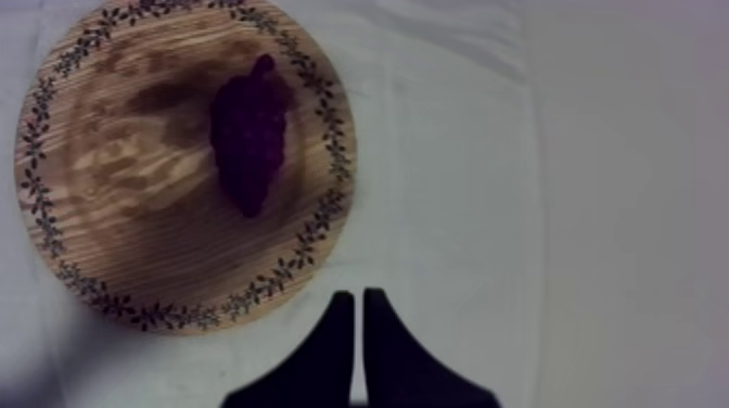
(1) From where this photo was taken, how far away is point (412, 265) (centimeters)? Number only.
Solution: 41.7
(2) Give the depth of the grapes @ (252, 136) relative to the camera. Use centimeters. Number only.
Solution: 30.9
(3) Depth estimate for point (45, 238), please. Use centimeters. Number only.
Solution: 26.4
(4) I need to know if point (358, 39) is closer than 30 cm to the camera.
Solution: no
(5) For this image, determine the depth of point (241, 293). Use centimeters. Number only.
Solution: 33.6
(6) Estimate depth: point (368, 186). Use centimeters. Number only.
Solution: 39.4
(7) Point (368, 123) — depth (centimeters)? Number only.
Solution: 39.3
